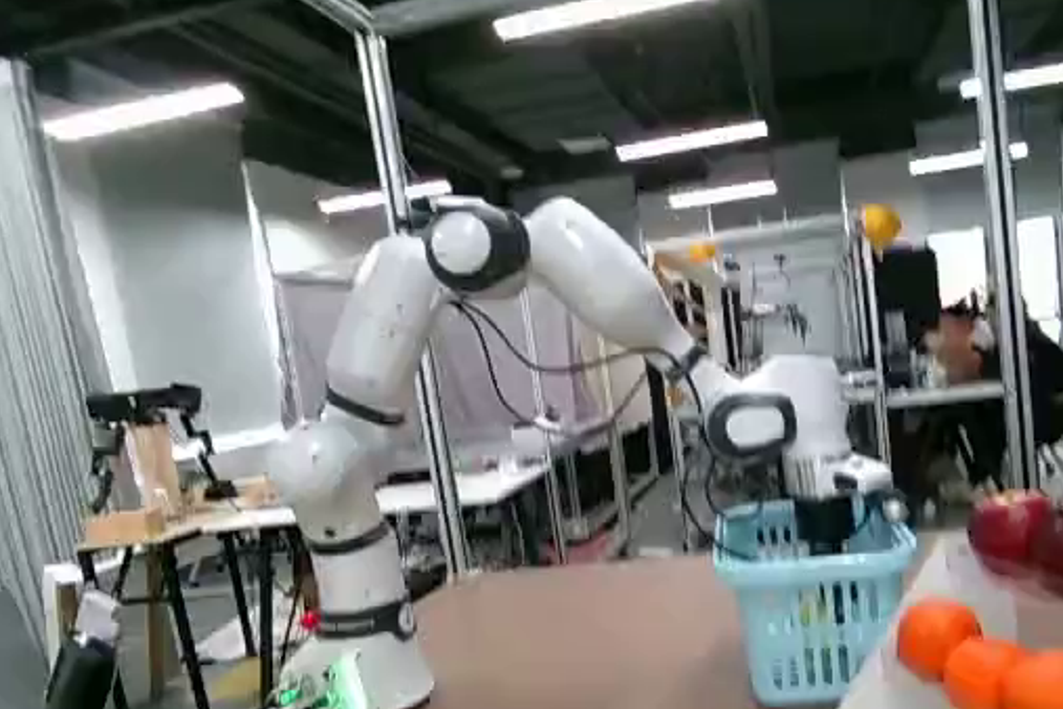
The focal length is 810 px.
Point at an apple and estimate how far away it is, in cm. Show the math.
Position in the image: (1005, 519)
Edge pixels: (988, 565), (1018, 491)
Size in pixels = √((1018 − 988)² + (565 − 491)²) = 80 px
Actual size ≈ 7.1 cm
Depth = focal length × actual size / size in pixels = 810 × 7.1 / 80 = 71.9 cm
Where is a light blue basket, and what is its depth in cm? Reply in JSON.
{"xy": [812, 611], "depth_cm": 89.9}
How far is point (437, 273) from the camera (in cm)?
93.3
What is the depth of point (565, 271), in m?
0.914
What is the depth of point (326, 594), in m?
1.016
